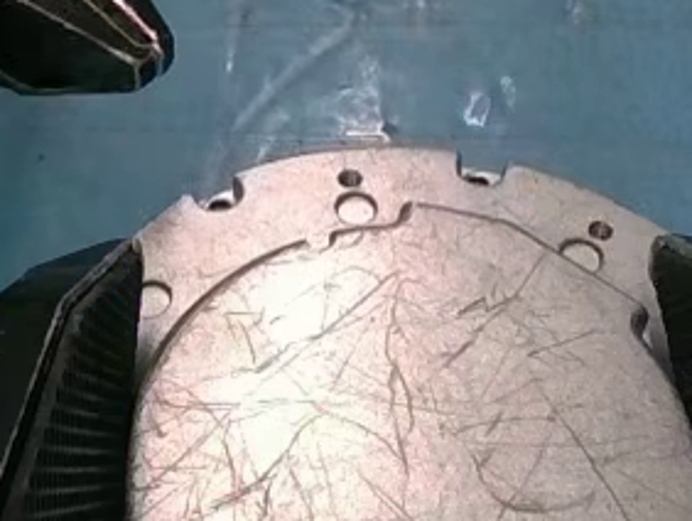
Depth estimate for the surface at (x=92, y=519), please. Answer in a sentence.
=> The distance between the lens and the surface at (x=92, y=519) is 7.7 centimetres.
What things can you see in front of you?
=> A scratched round metal part with holes, dark gripper fingers, a blue surface
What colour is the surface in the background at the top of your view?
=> Blue
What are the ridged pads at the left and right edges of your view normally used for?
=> They are used for gripping and holding objects.
